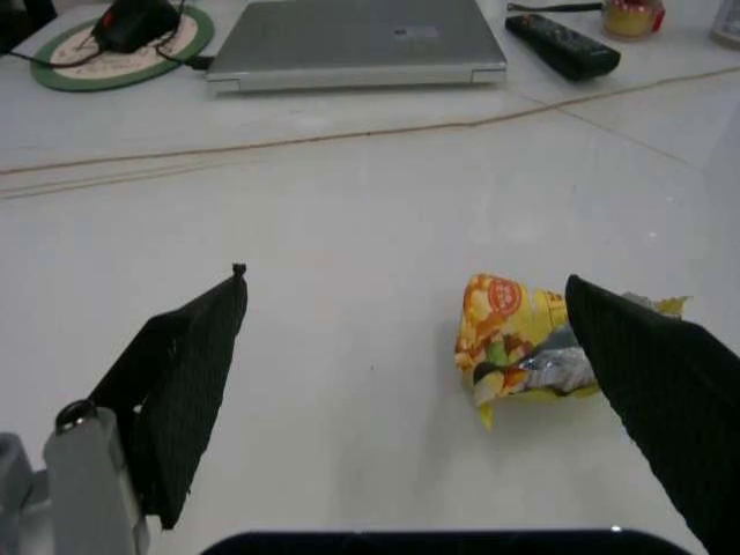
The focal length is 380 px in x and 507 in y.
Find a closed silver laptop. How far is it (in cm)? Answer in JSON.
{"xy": [360, 42], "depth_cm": 42.0}
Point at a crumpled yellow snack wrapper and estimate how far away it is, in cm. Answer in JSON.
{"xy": [515, 340], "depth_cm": 18.3}
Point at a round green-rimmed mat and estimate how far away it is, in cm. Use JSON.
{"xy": [95, 69], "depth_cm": 44.6}
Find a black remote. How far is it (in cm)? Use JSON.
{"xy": [567, 44], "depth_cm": 39.4}
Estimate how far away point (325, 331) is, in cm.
23.1
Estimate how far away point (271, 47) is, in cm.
41.8
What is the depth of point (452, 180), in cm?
30.9
